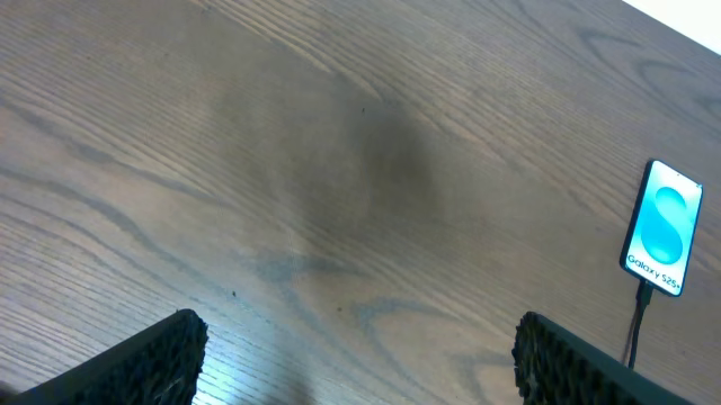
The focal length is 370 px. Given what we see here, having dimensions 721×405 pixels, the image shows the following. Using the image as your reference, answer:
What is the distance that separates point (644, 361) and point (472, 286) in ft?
0.68

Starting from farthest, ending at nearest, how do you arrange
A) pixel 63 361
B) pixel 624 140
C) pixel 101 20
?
pixel 624 140 > pixel 101 20 > pixel 63 361

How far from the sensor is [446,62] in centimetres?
43.6

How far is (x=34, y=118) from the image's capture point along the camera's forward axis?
12.94 inches

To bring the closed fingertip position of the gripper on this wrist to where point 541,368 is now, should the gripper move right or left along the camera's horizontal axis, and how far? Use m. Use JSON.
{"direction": "right", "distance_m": 0.042}

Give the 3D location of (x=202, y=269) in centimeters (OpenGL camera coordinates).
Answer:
(-14.3, -5.9, -32.3)

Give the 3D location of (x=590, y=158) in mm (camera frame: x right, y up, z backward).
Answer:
(277, 54, -441)

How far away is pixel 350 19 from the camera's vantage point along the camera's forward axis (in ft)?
1.40

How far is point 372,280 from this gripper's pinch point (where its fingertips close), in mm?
258

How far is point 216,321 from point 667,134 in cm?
58.5

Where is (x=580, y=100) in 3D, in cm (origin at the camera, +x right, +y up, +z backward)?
(27.7, 13.0, -46.3)

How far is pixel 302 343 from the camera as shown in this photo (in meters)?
0.32

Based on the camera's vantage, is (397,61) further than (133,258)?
Yes

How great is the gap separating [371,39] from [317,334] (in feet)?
1.07

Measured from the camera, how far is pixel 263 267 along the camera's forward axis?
33.4 cm

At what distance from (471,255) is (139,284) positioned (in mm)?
311

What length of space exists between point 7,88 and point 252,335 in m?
0.32

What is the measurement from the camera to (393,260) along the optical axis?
35.9cm

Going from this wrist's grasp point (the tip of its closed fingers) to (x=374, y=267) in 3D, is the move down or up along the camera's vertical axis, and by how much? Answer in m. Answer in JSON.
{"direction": "down", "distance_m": 0.028}

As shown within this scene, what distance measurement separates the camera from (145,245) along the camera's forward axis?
0.32 meters

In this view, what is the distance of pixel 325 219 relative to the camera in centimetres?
35.6

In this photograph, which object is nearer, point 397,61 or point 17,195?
point 17,195

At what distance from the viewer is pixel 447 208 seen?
386 millimetres

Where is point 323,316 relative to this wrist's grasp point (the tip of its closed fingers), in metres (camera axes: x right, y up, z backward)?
(-0.035, -0.070, -0.238)

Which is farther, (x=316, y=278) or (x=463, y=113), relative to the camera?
(x=463, y=113)

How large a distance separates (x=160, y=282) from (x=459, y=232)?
28.5 cm

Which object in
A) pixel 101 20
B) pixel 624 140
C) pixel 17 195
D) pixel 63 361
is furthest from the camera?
pixel 624 140
